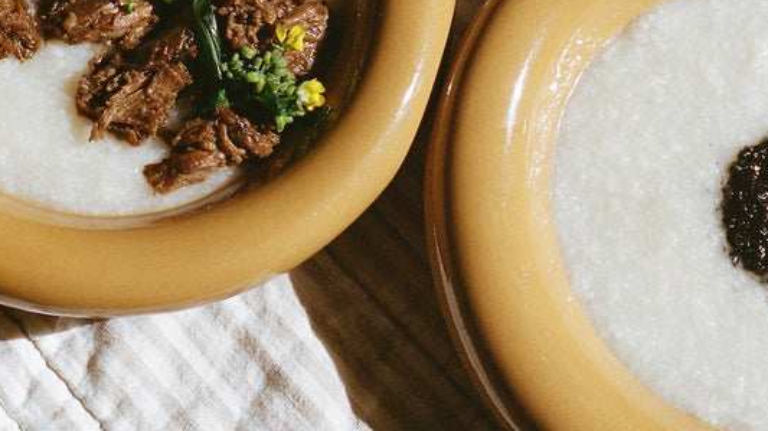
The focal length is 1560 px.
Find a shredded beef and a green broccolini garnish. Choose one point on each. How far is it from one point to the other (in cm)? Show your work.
Shredded beef: at (209, 149), depth ≈ 53.2 cm
Green broccolini garnish: at (252, 67), depth ≈ 53.1 cm
Gap across the image ≈ 3.2 cm
Depth gap = 53.2 - 53.1 = 0.1 cm
Distance = sqrt(gap across the image^2 + depth gap^2) = sqrt(3.2^2 + 0.1^2) = 3.2 cm
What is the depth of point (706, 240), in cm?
55.6
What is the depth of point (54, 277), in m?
0.516
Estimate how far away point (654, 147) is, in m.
0.557
